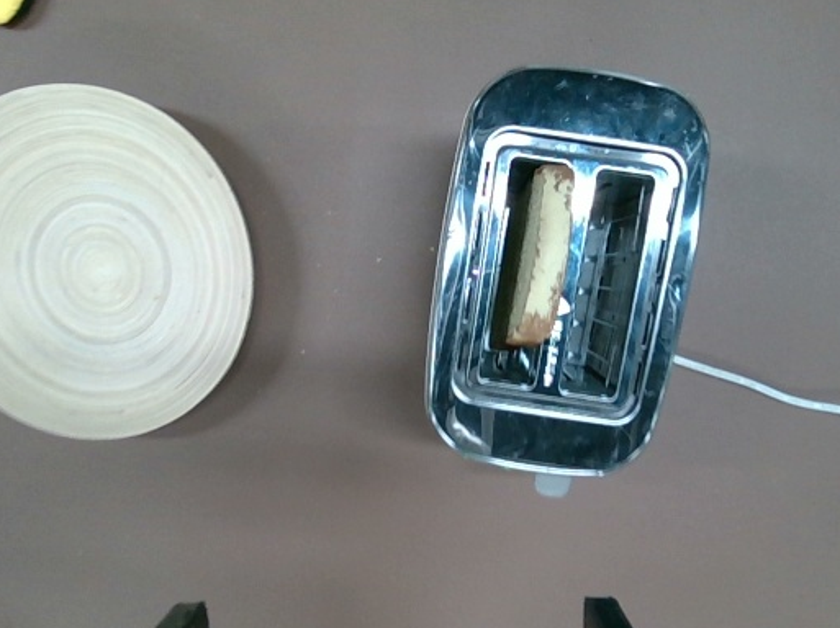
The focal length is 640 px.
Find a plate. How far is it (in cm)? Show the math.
Position in the image: (84, 267)
Opposite edges: (82, 85), (82, 437)
Size in pixels = 437 - 85 = 352 px
Physical size ≈ 30.0 cm
Depth = focal length × physical size / size in pixels = 640 × 30.0 / 352 = 54.5 cm
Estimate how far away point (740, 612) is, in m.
0.61
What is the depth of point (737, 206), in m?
0.55
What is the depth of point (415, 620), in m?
0.62
